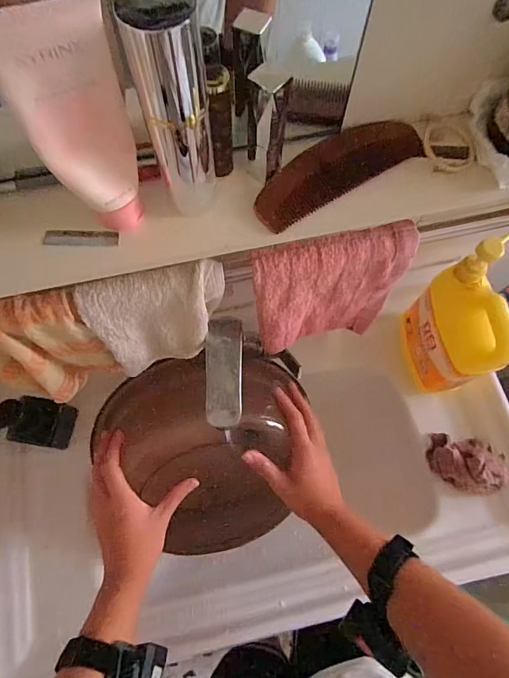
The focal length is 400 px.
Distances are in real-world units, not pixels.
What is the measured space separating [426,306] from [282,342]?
22.0cm

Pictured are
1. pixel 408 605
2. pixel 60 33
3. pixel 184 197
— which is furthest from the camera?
pixel 408 605

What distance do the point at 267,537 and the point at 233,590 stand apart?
95 millimetres

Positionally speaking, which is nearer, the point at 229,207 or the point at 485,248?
the point at 229,207

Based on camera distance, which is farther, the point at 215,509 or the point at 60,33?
the point at 215,509

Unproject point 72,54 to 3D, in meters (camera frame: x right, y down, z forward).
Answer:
(-0.089, -0.140, 0.195)

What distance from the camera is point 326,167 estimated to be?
326 millimetres

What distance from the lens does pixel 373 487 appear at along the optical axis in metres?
0.733

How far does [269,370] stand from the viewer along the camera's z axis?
55.6 cm

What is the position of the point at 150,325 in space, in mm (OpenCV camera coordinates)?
(-108, -14, 413)

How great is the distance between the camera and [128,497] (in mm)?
455

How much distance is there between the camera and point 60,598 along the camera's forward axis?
22.78 inches

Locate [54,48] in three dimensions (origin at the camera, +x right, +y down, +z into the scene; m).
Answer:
(-0.095, -0.139, 0.190)

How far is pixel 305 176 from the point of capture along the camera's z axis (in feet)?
1.055

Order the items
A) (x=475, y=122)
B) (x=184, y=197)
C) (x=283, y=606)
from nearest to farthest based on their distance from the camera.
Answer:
1. (x=184, y=197)
2. (x=475, y=122)
3. (x=283, y=606)

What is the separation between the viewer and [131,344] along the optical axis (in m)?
0.425

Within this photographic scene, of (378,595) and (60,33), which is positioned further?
(378,595)

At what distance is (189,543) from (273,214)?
45.5cm

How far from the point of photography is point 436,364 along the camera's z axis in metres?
0.564

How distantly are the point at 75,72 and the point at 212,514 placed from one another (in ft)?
1.701

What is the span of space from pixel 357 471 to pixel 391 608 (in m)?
0.384

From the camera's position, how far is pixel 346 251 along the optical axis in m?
0.384
